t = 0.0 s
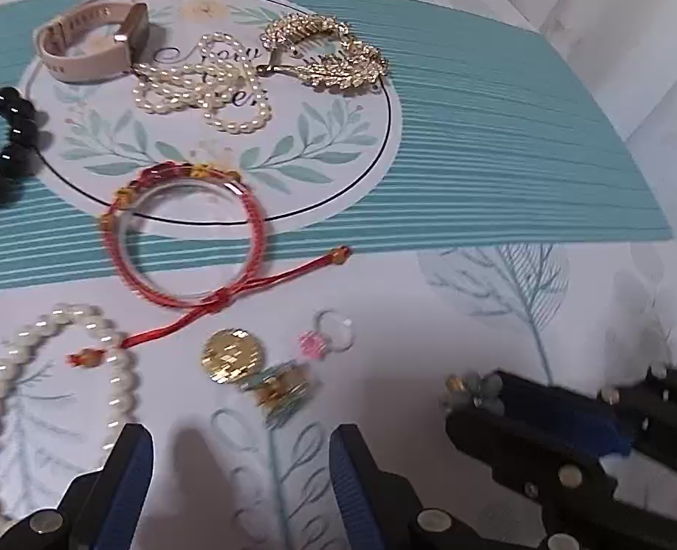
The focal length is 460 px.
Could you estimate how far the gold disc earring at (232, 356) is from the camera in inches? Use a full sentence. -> The gold disc earring at (232, 356) appears at a camera distance of 5.9 inches.
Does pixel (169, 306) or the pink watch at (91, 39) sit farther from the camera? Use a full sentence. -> Between pixel (169, 306) and the pink watch at (91, 39), the one lying at greater depth is the pink watch at (91, 39).
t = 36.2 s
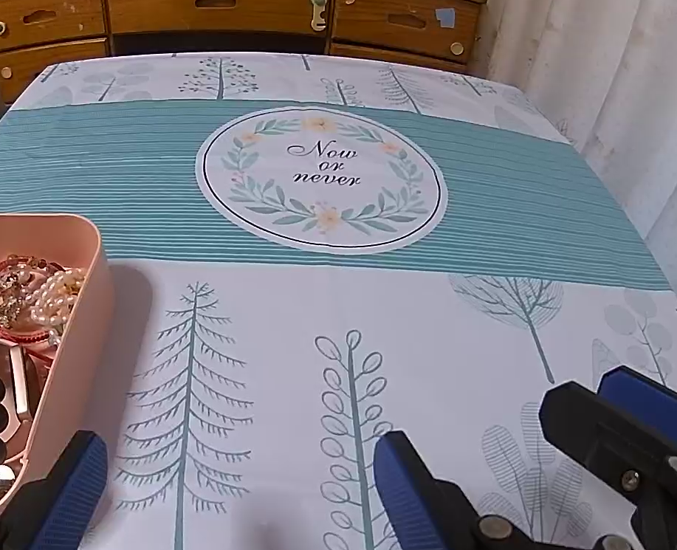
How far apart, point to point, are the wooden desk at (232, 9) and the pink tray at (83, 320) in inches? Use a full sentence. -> In the real scene, the wooden desk at (232, 9) and the pink tray at (83, 320) are separated by 35.8 inches, point to point.
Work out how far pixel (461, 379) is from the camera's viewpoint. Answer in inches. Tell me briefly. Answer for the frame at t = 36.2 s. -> The distance between the lens and pixel (461, 379) is 9.7 inches.
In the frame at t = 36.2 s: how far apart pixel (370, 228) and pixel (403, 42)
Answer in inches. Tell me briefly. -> Straight-line distance, pixel (370, 228) to pixel (403, 42): 32.4 inches.
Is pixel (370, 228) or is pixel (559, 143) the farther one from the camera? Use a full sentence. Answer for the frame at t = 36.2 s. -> Of pixel (370, 228) and pixel (559, 143), the one farther from the camera is pixel (559, 143).
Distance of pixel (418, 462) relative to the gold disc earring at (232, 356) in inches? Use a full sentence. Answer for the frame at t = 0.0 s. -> The 3D distance between the gold disc earring at (232, 356) and pixel (418, 462) comes to 3.1 inches.
